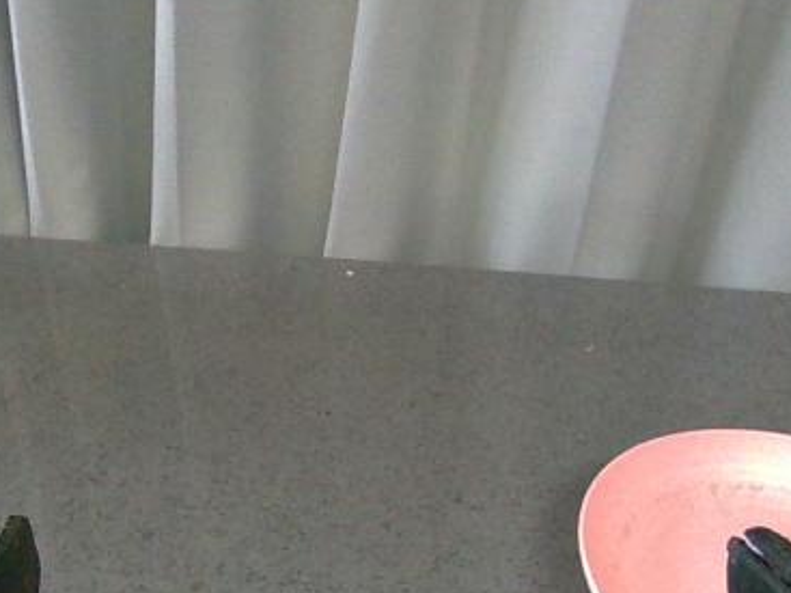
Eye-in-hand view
1. Determine whether the plate near (x=705, y=544) is positioned to the right of the gripper in the frame. Reply YES or NO.
YES
2. camera to the plate near (x=705, y=544) distance pls
(in inches) No need to be exact.
17in
